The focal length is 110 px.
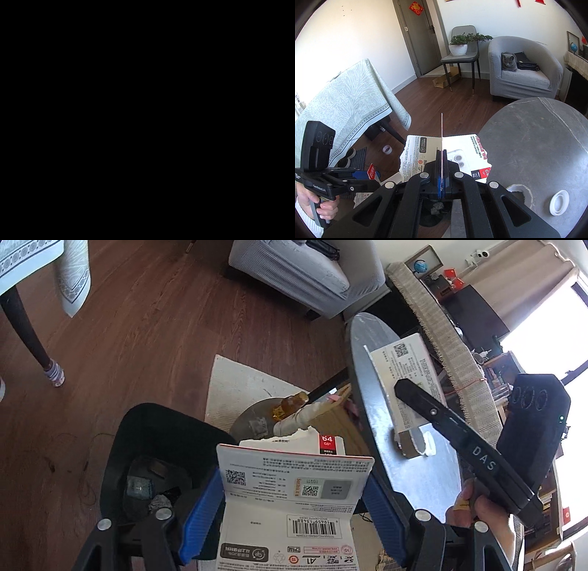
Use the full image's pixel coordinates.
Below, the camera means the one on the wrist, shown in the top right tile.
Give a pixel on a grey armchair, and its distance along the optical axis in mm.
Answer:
[523, 80], 694 mm

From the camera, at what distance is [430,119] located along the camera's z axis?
109.2cm

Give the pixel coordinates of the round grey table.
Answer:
(538, 139)

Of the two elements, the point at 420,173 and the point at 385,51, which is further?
the point at 385,51

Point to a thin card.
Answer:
(441, 131)

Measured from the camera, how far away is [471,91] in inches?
51.74

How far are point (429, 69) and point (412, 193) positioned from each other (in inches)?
102.61

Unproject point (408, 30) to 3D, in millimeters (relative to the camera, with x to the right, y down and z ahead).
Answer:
(-629, -1798, 1563)

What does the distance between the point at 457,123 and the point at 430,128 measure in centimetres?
25.1

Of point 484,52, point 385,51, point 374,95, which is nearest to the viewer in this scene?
point 374,95

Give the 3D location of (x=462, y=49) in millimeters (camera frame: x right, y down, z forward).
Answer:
(246, -842, 1061)

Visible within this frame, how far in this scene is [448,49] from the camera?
1449 mm

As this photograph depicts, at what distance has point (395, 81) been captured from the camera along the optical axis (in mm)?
1838

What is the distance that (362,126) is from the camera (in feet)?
1.379

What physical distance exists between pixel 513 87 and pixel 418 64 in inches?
75.73

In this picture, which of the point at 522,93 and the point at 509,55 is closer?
the point at 509,55

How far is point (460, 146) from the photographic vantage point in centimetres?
13.9

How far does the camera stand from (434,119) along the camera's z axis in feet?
3.543

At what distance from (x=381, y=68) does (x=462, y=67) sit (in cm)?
134.0

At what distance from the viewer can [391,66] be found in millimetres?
1674
